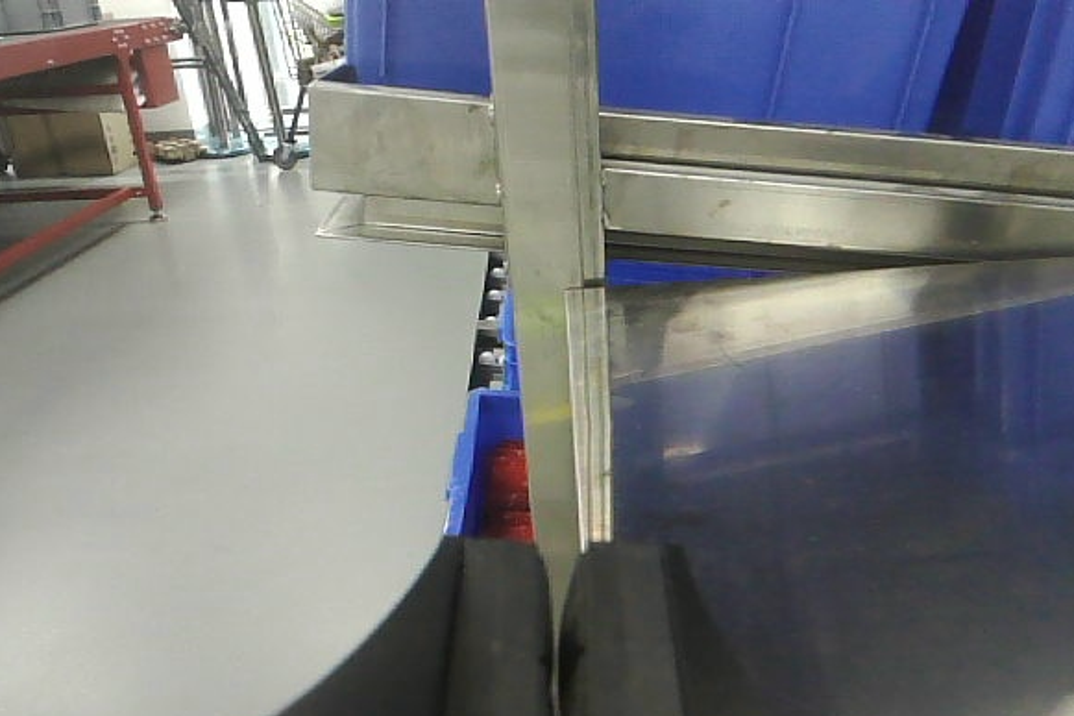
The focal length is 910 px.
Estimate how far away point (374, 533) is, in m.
1.773
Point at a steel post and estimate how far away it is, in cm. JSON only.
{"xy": [546, 243], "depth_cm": 58.1}
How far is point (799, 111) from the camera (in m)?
0.676
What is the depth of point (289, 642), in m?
1.530
